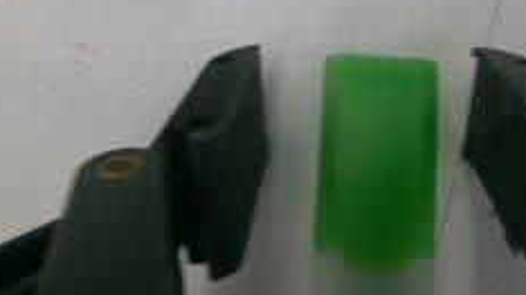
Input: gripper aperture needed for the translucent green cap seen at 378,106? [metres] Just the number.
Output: 0.021
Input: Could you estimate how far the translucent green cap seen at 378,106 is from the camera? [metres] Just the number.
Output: 0.091
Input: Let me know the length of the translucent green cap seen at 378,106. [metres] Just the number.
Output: 0.040
